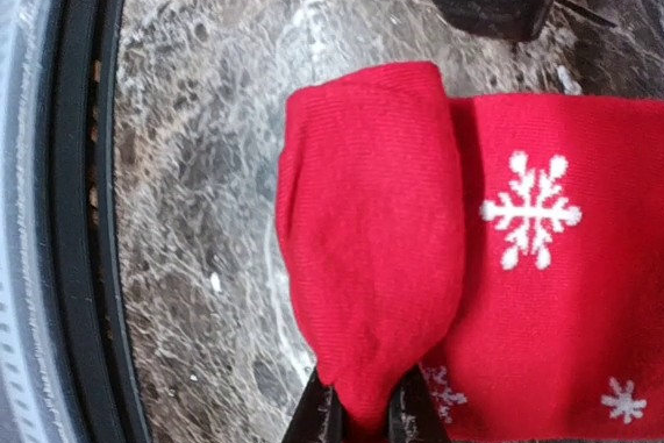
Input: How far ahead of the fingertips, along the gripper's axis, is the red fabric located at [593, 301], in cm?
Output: Roughly 0.5 centimetres ahead of the tips.
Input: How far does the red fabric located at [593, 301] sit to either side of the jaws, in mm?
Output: From here, 49 millimetres right.
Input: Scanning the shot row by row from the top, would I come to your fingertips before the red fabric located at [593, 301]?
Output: No.
